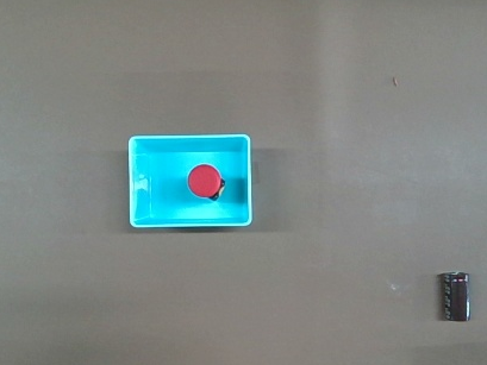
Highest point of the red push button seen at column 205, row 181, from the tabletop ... 7.2 centimetres
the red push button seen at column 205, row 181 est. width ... 4.1 centimetres
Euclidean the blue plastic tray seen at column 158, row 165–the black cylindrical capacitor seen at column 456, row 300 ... 43.4 centimetres
